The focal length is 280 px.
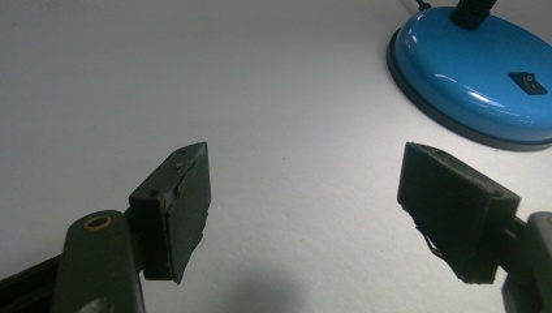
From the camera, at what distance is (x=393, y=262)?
0.134 m

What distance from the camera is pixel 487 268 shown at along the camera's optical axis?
0.223 ft

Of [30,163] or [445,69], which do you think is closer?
[30,163]

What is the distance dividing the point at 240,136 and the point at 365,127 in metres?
0.080

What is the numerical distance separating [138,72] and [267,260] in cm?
14.1

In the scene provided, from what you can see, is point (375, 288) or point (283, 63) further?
point (283, 63)

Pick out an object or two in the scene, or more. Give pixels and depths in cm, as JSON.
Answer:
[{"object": "black switch", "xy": [529, 80], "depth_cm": 19.1}]

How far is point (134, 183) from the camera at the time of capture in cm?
13.8

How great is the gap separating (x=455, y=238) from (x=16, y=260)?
0.516ft

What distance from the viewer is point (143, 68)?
0.182 meters

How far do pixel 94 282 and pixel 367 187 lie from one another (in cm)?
13.6

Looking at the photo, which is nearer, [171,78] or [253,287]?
[253,287]

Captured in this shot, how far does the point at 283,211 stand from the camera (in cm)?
14.0

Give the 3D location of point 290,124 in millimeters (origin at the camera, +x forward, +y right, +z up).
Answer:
(173, 9, 20)

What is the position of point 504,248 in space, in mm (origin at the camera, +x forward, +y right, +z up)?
(65, 53, -21)

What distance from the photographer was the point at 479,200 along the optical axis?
0.066m

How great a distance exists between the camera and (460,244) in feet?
0.233

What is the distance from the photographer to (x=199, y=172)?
0.277ft
